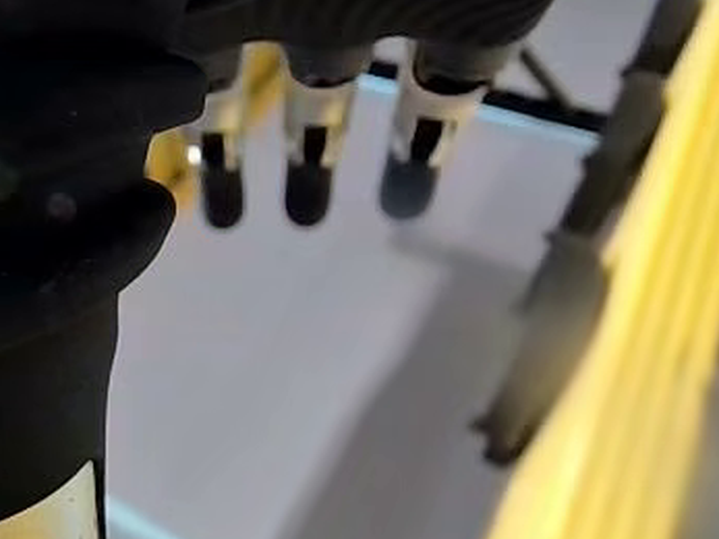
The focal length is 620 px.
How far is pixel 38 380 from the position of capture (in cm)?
6.1

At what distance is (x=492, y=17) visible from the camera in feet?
0.297

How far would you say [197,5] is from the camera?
0.229ft

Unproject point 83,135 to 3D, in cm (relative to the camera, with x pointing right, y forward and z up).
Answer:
(-2.5, 5.4, 1.2)

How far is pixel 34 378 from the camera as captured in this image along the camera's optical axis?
6.1cm

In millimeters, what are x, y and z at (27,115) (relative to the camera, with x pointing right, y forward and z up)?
(-28, 49, 13)

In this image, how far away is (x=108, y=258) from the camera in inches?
2.41

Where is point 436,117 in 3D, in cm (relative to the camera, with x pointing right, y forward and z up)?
(1.6, 14.2, 3.2)

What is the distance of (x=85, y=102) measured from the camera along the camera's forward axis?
0.053m

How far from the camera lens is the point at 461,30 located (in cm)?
9.3

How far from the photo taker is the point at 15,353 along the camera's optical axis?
5.8 cm

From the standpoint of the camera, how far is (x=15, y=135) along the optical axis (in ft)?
0.158
